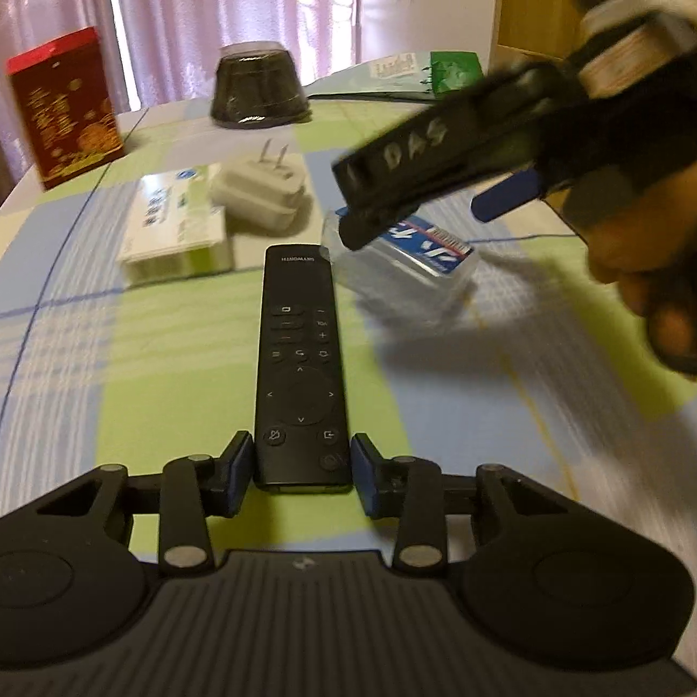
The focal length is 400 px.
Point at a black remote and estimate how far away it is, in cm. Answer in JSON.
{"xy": [302, 433], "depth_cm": 15.5}
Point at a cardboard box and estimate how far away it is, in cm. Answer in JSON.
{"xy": [57, 81], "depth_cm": 28.7}
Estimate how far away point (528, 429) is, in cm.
17.2
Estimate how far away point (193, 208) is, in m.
0.262
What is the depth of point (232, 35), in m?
1.063
